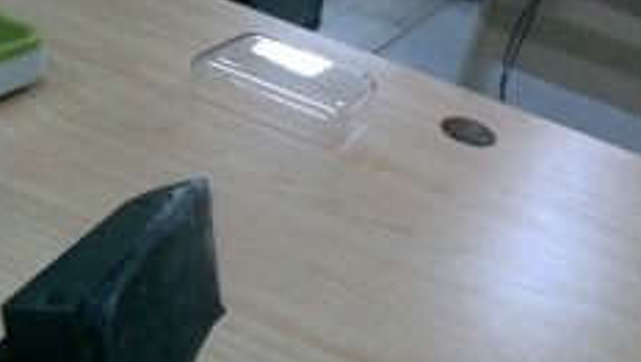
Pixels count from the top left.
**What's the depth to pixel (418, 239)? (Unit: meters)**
The camera is 0.358 m from pixel (418, 239).

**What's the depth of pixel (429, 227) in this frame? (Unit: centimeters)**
36.9 cm from the camera.

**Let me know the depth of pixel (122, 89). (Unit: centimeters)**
Maybe 46.5 cm.

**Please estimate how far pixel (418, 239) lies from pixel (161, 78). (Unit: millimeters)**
Approximately 247 mm.

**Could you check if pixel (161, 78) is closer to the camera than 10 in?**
no

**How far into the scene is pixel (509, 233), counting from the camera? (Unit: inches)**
It's 14.7 in away.

